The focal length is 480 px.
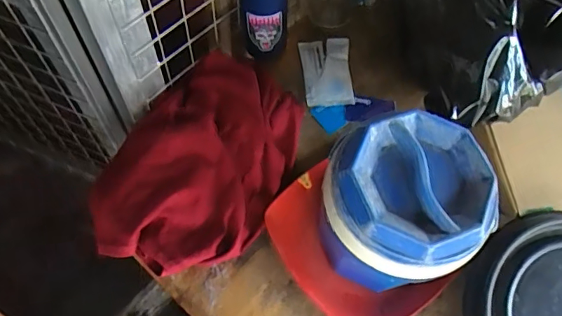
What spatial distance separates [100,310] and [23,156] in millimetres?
430

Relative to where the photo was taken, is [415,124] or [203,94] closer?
[415,124]

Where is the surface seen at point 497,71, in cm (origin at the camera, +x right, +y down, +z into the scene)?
(28.2, -11.3, 62.9)

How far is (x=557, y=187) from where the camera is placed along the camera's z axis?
0.687 metres

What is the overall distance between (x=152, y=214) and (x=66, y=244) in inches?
22.24

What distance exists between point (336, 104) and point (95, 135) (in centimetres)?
43.7

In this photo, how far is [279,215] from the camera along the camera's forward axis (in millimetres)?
695

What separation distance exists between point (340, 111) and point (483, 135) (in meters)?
0.220

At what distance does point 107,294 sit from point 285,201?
0.561 m

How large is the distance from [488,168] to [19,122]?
2.926 ft

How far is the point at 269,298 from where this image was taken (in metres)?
0.663

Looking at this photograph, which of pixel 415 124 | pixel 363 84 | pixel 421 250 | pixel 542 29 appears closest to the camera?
pixel 421 250

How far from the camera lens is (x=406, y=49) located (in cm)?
76.1

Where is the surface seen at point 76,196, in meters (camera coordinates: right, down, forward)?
(-0.483, 0.090, 1.140)

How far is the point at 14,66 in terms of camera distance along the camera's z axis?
75.5 cm

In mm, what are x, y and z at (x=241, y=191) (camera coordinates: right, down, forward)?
(-56, 47, 681)

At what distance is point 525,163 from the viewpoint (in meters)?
0.700

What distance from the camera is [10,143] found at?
116.5 cm

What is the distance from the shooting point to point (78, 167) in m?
1.127

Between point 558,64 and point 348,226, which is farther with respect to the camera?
point 558,64

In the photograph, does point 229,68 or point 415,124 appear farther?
point 229,68

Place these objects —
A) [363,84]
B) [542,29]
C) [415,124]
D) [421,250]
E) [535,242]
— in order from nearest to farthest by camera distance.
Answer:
1. [421,250]
2. [415,124]
3. [535,242]
4. [542,29]
5. [363,84]

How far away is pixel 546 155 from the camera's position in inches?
28.01
